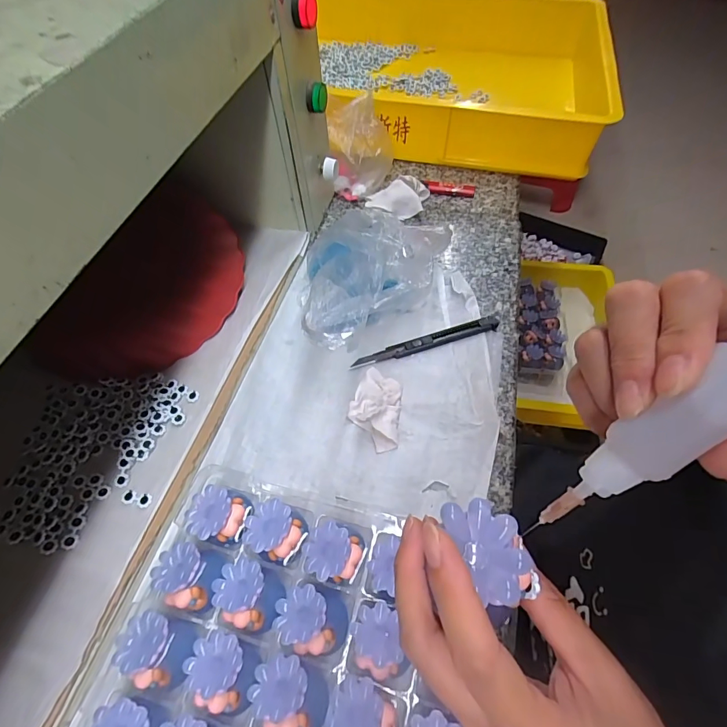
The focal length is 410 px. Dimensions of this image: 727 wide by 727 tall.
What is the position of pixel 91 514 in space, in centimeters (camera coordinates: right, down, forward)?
(-22.8, 12.7, 34.6)

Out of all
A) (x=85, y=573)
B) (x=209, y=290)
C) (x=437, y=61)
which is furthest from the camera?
(x=437, y=61)

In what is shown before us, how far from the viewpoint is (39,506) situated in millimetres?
348

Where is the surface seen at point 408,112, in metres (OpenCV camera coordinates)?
(0.066, -0.369, 0.603)

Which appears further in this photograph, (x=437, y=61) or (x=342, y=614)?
(x=437, y=61)

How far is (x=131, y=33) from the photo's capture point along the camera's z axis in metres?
0.218

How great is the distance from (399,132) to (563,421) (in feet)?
2.251

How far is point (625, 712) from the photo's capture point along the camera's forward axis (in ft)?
0.463

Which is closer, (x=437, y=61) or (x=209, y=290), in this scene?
(x=209, y=290)

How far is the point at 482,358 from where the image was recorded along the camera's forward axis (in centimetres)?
43.3

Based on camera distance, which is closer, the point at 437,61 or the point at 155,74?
the point at 155,74

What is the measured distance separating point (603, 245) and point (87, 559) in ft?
7.041

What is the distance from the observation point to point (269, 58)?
37.0 centimetres

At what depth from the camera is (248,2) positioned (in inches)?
12.48

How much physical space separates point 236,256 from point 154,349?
0.139 m

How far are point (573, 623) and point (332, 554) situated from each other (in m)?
0.175

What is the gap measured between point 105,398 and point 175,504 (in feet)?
0.452

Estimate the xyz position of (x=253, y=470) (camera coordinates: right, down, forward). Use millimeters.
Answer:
(-99, 97, 373)

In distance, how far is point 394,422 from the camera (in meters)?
0.380

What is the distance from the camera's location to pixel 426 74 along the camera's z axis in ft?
2.793

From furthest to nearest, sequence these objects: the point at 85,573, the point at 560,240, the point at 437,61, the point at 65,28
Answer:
the point at 560,240 → the point at 437,61 → the point at 85,573 → the point at 65,28

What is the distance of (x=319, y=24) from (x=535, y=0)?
2.143ft

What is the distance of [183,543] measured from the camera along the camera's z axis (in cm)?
30.6
